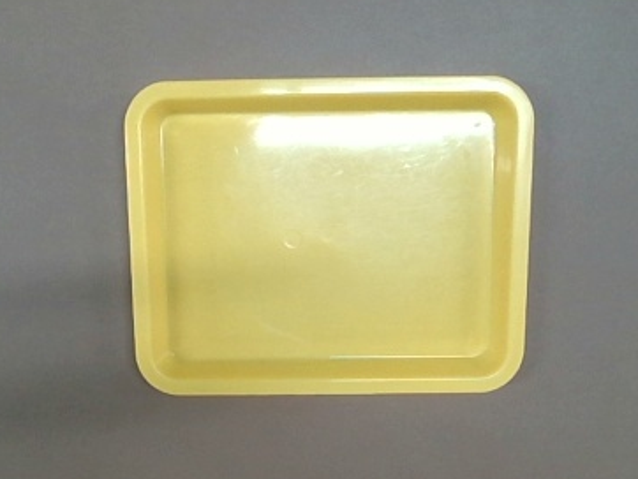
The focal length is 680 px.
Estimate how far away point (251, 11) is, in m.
0.563
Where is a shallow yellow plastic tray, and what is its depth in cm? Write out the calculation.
Position in the image: (330, 226)
Opposite edges: (130, 238), (527, 233)
Size in the image = √((527 − 130)² + (238 − 233)²) = 397 px
Physical size ≈ 33.2 cm
Depth = focal length × physical size / size in the image = 680 × 33.2 / 397 = 56.9 cm
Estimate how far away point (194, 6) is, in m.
0.564
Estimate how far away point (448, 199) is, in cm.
58.6
